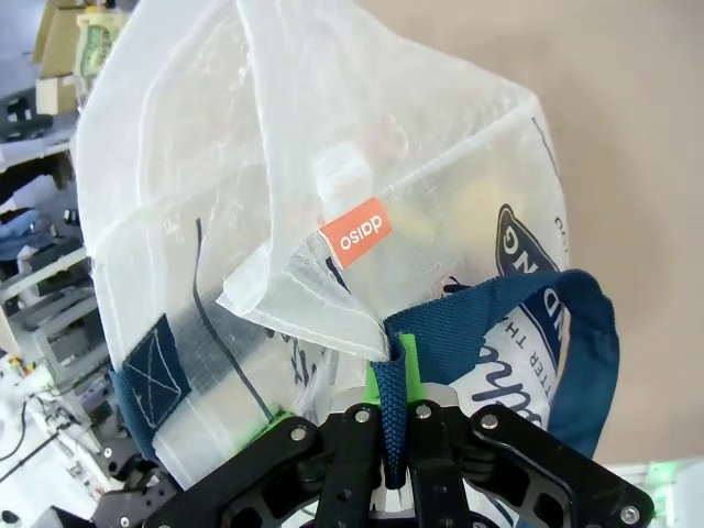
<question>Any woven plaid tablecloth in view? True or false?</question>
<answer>false</answer>
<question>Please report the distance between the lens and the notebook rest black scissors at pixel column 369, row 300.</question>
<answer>no notebook rest black scissors visible</answer>
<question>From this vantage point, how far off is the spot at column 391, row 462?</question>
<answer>about 9.8 cm</answer>
